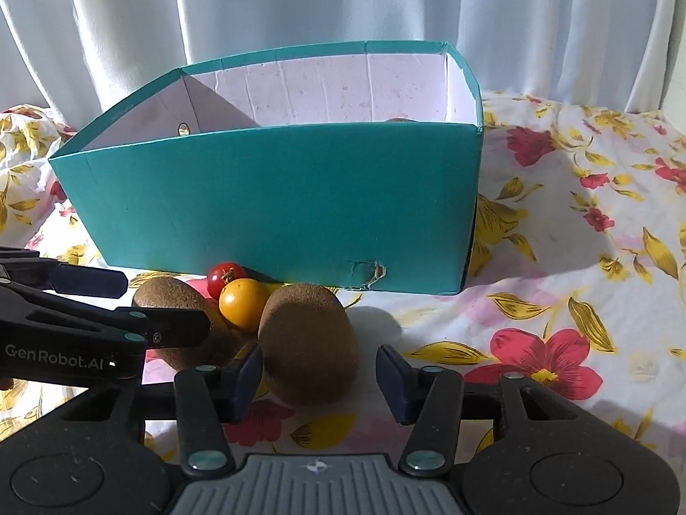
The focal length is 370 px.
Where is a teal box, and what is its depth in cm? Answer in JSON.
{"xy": [324, 164], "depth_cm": 17.0}
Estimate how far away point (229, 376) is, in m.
0.098
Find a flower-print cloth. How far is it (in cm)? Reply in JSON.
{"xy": [585, 294], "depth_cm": 19.2}
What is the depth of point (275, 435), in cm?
16.6
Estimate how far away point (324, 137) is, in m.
0.159
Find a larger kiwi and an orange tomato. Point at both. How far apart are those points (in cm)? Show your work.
Larger kiwi: at (307, 339), depth ≈ 16.4 cm
Orange tomato: at (241, 303), depth ≈ 19.9 cm
Difference across the image ≈ 3.9 cm
Depth difference = 19.9 − 16.4 = 3.5 cm
Distance = √(difference across the image² + depth difference²) = √(3.9² + 3.5²) = 5.2 cm
